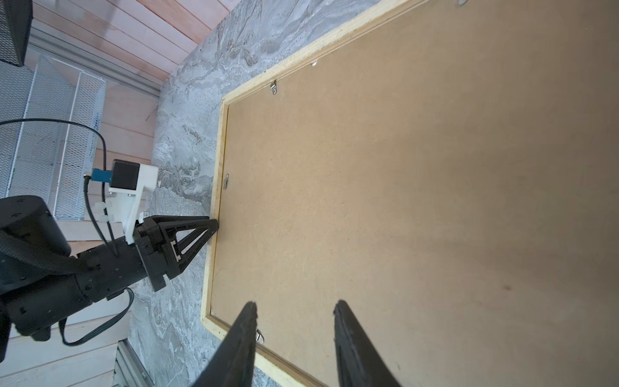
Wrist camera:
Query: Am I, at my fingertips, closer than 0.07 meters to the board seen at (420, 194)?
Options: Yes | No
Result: No
